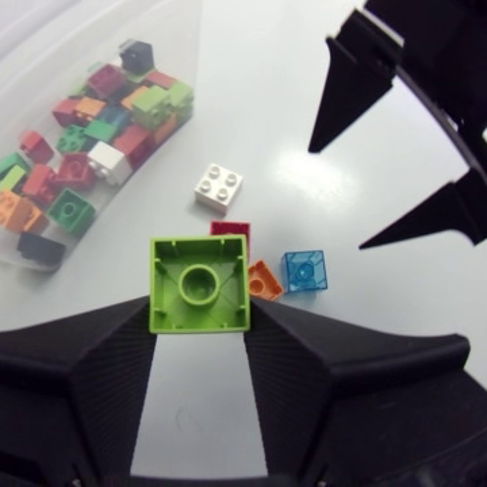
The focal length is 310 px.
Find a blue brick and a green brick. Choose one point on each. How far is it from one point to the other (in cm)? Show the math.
Blue brick: pixel (303, 269), depth ≈ 22.7 cm
Green brick: pixel (199, 269), depth ≈ 9.9 cm
Gap in the image plane ≈ 8.4 cm
Depth gap = 22.7 − 9.9 = 12.8 cm
Straight-line distance = √(gap in the image plane² + depth gap²) = √(8.4² + 12.8²) = 15.3 cm
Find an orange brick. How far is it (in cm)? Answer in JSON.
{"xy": [12, 209], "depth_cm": 16.6}
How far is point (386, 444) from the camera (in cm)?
3.1
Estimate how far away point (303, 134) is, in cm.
29.8
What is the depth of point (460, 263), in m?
0.232
